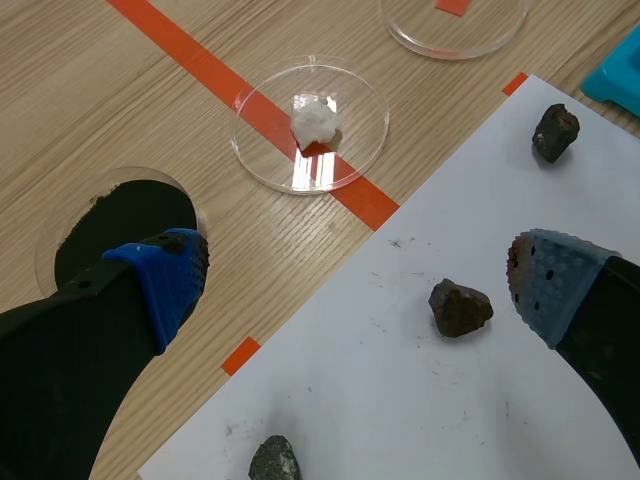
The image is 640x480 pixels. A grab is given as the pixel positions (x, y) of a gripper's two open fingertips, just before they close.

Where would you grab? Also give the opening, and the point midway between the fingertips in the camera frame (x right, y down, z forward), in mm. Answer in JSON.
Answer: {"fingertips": [[512, 120], [585, 161]], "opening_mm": 42, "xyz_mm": [119, -57, 208]}

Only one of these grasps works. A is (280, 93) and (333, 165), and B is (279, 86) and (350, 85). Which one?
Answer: A

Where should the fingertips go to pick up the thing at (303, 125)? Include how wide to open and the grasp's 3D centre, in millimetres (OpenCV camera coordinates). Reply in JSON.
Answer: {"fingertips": [[275, 128], [358, 122]], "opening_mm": 47, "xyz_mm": [-4, -70, 225]}

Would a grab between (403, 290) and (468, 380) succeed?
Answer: No

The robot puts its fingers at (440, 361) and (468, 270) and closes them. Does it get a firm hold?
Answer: Yes

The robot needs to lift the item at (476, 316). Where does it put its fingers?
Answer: [[418, 271], [489, 354]]

